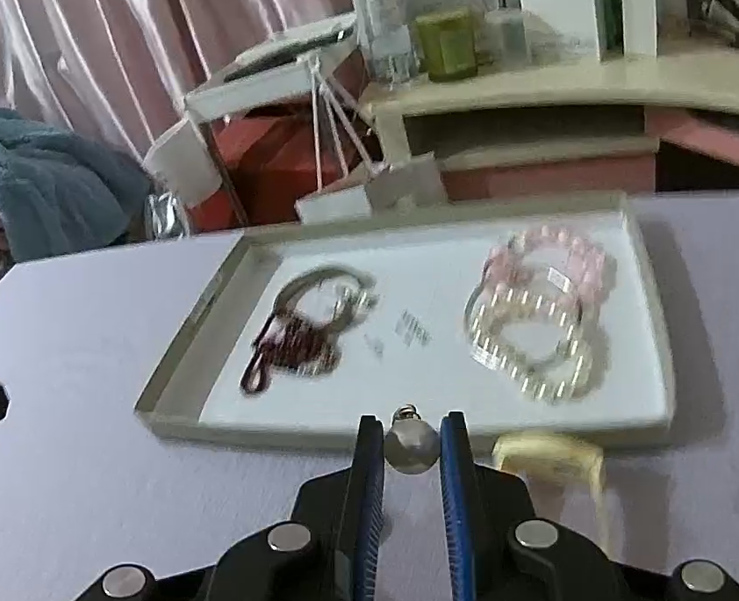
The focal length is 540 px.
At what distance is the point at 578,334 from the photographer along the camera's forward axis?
0.283 m

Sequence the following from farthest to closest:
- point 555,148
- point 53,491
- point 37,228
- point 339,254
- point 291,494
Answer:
point 37,228, point 555,148, point 339,254, point 53,491, point 291,494

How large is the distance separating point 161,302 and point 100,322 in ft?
0.224

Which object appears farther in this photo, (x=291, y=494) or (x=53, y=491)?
(x=53, y=491)

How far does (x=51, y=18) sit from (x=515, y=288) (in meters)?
1.241

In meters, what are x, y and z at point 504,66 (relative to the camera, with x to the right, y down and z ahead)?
(0.185, -0.330, 0.695)

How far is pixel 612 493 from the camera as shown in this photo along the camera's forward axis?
0.211m

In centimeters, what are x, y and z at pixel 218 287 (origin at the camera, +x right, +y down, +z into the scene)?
(-11.2, -0.9, 39.4)

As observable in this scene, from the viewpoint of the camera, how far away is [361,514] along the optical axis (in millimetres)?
79

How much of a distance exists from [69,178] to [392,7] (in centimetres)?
80.1

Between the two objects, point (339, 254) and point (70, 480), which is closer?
point (70, 480)

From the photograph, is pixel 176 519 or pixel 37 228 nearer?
pixel 176 519

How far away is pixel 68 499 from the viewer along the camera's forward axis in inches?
11.72

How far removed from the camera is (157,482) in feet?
0.956

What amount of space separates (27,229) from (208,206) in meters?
0.436

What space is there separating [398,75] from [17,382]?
595 millimetres

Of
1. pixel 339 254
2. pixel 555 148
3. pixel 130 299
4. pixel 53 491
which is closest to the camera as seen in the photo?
pixel 53 491

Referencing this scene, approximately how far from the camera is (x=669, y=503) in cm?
19.7

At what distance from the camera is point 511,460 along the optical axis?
0.212 meters

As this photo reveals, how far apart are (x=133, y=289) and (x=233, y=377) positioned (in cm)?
20.1

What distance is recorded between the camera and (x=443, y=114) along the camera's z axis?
0.769 m

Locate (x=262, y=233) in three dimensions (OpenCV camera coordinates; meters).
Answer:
(-0.086, -0.054, 0.429)

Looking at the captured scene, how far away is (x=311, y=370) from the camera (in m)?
0.324
